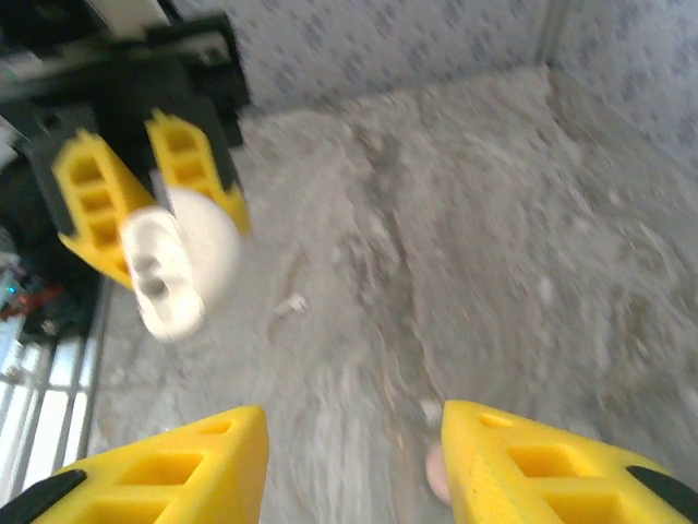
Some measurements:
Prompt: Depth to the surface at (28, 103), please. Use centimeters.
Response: That's 15.7 cm.

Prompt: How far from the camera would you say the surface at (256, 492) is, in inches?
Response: It's roughly 3.4 in from the lens.

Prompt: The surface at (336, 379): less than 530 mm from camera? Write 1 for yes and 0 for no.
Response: 1

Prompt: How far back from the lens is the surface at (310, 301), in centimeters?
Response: Maybe 44.5 cm.

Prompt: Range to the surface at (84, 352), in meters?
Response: 0.424 m, roughly.

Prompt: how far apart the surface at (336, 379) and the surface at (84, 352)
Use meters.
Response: Somewhere around 0.258 m.

